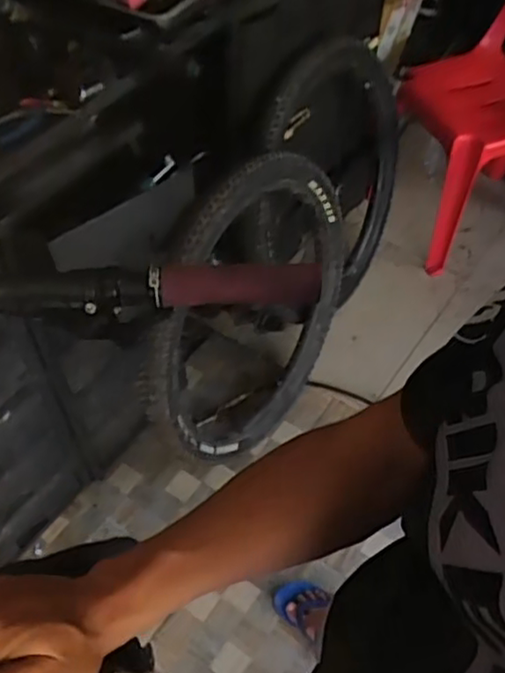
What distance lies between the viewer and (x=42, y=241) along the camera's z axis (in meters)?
1.003

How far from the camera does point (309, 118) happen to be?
1578 millimetres

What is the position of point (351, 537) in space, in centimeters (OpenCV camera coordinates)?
(7.1, 14.3, 46.4)

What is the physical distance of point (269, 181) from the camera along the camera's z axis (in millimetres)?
1293

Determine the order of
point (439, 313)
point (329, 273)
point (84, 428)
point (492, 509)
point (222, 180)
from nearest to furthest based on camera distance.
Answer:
point (492, 509) → point (222, 180) → point (84, 428) → point (329, 273) → point (439, 313)

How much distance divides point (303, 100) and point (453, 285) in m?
0.720

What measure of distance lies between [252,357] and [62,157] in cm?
78.7

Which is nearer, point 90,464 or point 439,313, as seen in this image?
point 90,464

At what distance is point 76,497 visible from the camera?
155.2 centimetres

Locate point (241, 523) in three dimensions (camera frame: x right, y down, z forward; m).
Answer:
(-0.008, 0.131, 0.453)

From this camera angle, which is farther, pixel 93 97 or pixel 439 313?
pixel 439 313

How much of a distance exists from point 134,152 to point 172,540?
953mm

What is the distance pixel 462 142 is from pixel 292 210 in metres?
0.453

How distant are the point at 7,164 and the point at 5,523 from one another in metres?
0.739

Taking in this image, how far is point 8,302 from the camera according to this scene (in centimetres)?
51.8

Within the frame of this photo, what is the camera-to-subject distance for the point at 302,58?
1.506m

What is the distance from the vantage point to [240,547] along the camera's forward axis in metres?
0.448

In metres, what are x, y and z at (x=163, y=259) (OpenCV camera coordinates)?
(-0.163, -0.138, 1.210)

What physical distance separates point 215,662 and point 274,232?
930 mm

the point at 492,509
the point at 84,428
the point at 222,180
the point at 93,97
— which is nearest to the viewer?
the point at 492,509

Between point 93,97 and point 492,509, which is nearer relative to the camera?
point 492,509

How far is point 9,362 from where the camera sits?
114.1 centimetres

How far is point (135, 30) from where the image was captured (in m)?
1.107
